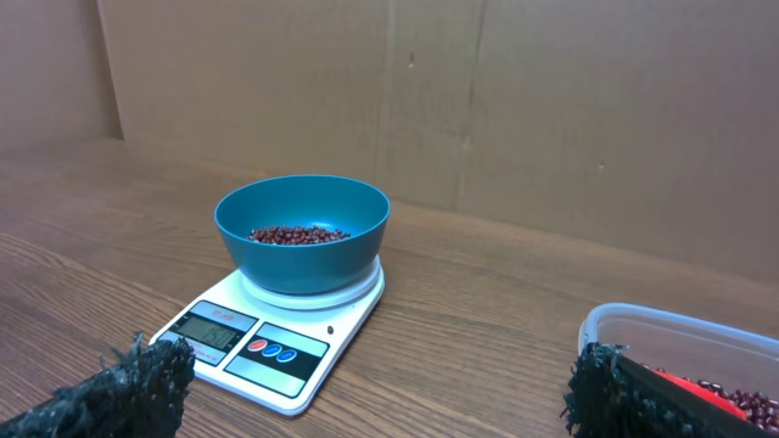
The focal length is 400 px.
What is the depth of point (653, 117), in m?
0.493
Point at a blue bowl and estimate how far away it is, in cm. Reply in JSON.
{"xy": [325, 201], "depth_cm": 46.6}
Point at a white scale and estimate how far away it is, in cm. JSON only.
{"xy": [269, 338], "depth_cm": 33.4}
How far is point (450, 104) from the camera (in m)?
0.592
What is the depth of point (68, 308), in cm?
38.5
